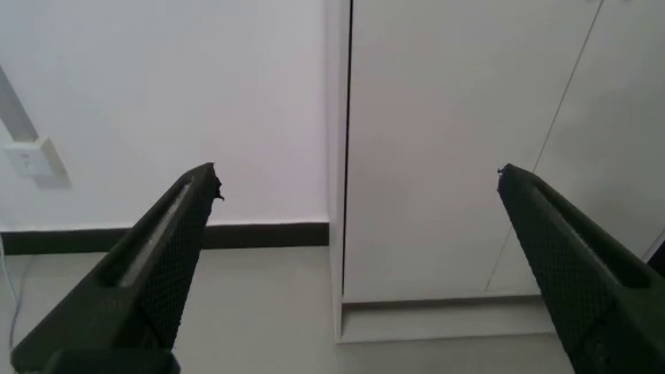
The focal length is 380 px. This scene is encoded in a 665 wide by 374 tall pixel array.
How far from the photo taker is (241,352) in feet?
1.954

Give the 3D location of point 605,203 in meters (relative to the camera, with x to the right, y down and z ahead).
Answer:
(0.330, 0.020, 0.452)

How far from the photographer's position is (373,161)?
39.3cm

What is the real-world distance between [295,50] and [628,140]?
0.429m

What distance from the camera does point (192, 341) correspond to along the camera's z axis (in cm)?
60.6

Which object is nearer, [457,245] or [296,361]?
[457,245]

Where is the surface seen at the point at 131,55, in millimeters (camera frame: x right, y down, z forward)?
(-292, -190, 539)

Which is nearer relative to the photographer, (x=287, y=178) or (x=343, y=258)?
(x=343, y=258)

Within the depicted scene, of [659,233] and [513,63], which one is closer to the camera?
[513,63]

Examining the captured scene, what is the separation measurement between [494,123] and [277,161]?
0.374 meters

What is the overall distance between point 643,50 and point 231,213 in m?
0.622

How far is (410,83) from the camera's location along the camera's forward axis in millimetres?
346

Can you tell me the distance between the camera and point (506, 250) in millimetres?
499

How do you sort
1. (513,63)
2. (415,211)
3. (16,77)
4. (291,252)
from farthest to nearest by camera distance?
(291,252), (16,77), (415,211), (513,63)

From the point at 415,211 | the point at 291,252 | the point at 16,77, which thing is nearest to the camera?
the point at 415,211

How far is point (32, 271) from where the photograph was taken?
0.696m

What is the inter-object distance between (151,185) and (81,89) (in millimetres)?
186

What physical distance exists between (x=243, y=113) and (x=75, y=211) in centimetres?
37.5

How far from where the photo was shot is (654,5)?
0.325 metres

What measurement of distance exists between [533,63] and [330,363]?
496 millimetres

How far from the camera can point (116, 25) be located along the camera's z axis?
517 mm

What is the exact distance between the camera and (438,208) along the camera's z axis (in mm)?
443

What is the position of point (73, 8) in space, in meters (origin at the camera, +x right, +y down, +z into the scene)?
(-0.352, -0.242, 0.502)
